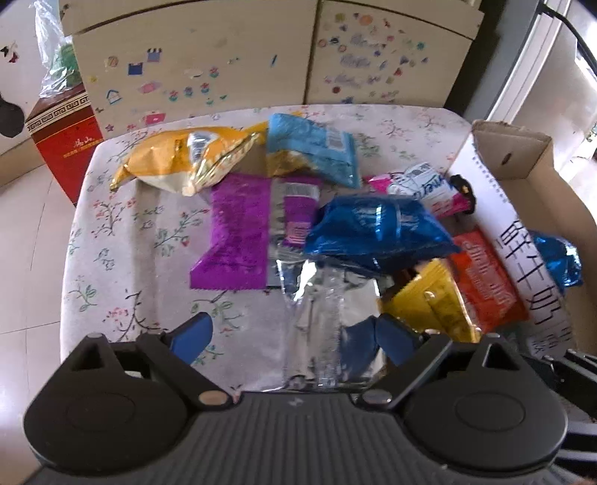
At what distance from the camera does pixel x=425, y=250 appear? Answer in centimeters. It's 15.6 centimeters away.
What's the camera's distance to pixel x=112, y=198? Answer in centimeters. That's 21.9 centimeters.
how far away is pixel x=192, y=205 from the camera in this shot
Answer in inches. Estimated at 8.7 inches.
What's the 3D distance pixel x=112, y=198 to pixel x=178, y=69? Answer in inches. Just about 6.1 inches.
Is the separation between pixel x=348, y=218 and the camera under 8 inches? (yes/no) Yes.
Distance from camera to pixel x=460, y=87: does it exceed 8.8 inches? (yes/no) Yes.
